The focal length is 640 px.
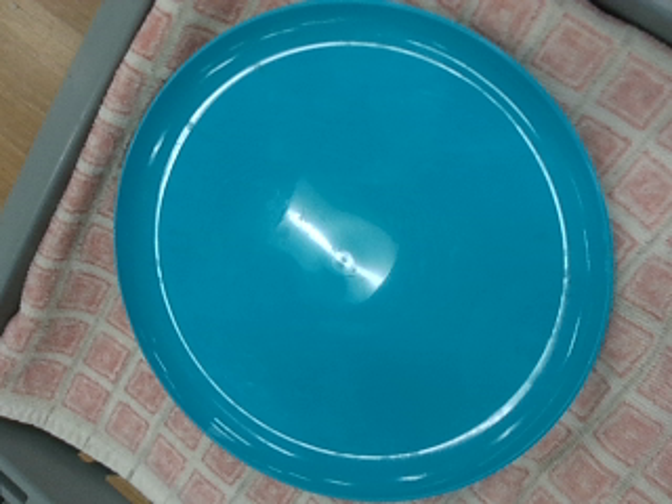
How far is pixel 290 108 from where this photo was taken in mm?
224

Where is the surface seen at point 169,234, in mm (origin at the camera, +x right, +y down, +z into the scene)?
(-68, -6, 247)

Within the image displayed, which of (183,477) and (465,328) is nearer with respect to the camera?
(465,328)

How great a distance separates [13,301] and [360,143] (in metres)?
0.157

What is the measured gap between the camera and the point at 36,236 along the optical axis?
0.248m

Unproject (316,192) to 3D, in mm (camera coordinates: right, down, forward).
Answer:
(-11, -21, 228)

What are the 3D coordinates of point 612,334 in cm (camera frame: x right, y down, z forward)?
(8.5, 2.7, 20.8)

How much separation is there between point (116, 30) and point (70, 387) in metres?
0.153

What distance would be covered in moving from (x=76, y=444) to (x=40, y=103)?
0.476 ft

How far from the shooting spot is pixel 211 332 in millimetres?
250

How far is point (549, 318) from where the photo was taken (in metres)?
0.211

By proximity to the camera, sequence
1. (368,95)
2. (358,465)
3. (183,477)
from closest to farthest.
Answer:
(368,95)
(358,465)
(183,477)

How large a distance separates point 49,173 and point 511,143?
16.6 cm

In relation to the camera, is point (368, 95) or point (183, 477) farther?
point (183, 477)

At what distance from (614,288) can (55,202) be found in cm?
20.0

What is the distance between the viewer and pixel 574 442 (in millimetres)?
219

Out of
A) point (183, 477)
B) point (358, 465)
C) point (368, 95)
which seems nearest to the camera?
point (368, 95)

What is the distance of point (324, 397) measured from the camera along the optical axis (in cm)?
24.1

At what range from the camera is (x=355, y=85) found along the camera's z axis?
21.6cm

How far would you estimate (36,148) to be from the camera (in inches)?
9.38

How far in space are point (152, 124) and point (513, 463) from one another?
0.176m

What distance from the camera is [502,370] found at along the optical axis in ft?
0.718
